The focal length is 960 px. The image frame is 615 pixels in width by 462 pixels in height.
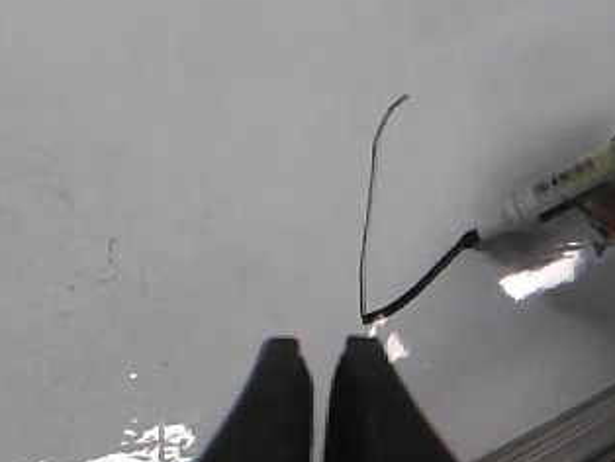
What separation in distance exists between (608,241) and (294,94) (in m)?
0.12

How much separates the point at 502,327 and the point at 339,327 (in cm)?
7.0

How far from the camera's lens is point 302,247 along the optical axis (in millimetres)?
319

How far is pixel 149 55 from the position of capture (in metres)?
0.30

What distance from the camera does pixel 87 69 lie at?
29.2 cm

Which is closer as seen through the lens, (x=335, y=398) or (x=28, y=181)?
(x=335, y=398)

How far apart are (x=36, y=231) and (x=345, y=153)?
110mm

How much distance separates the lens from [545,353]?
14.35 inches

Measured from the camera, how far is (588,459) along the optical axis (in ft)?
1.20

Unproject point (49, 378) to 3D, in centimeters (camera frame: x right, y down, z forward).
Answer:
(-7.0, 4.0, 27.2)

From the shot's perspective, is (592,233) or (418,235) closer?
(418,235)

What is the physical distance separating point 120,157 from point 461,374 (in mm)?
141

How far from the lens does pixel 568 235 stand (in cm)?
38.2

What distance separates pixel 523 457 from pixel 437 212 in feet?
0.30

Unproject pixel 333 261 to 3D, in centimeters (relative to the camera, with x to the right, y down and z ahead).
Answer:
(0.9, 1.0, 32.4)

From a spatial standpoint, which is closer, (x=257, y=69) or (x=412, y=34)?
(x=257, y=69)

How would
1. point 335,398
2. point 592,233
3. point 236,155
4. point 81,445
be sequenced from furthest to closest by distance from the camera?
point 592,233, point 236,155, point 81,445, point 335,398

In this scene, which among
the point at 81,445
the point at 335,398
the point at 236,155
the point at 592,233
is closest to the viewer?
the point at 335,398

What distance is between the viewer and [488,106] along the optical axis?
14.65 inches

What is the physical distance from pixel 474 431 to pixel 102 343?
5.31 inches

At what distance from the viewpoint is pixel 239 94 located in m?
0.32

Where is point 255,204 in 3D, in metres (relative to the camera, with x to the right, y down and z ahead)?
(-0.017, -0.009, 0.313)

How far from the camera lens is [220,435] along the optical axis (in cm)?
9.0
